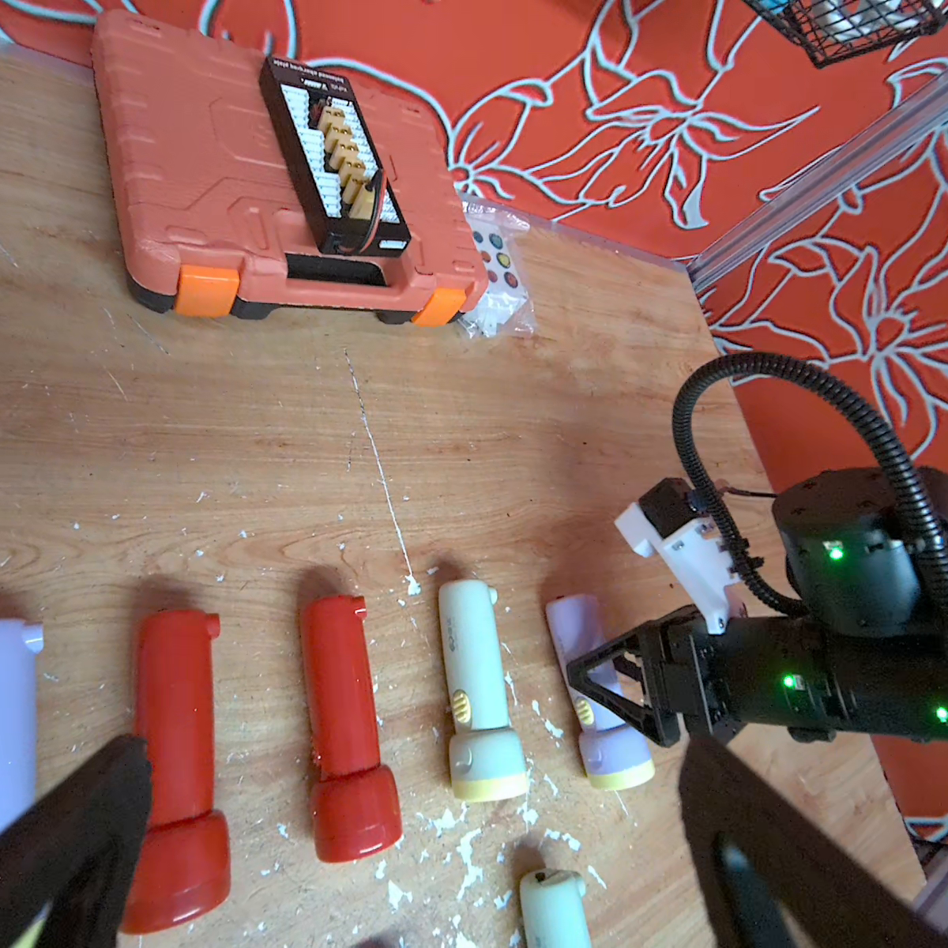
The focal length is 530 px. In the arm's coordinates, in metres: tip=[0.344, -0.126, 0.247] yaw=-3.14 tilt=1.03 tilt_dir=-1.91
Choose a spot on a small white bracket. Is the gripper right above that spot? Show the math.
Small white bracket: at (681, 547)
Going straight down, the gripper lands at: (204, 754)
Gap right in the picture: about 0.250 m
Gap up in the picture: about 0.106 m
Picture right, in the arm's axes = (cos(yaw), sin(yaw)) = (cos(-3.14), sin(-3.14)) = (-1.000, -0.002)
Picture up, in the arm's axes = (-sin(yaw), cos(yaw)) = (0.002, -1.000)
Move = gap right * picture right + gap up * picture up = 0.250 * (-1.000, -0.002) + 0.106 * (0.002, -1.000) = (-0.250, -0.106) m
Goal = tip + move = (0.344, -0.126) + (-0.250, -0.106) = (0.094, -0.232) m
Distance to move = sqrt((-0.250)^2 + (-0.106)^2) = 0.272 m
Lined up (within 0.02 m)? 0.272 >= 0.02, so no
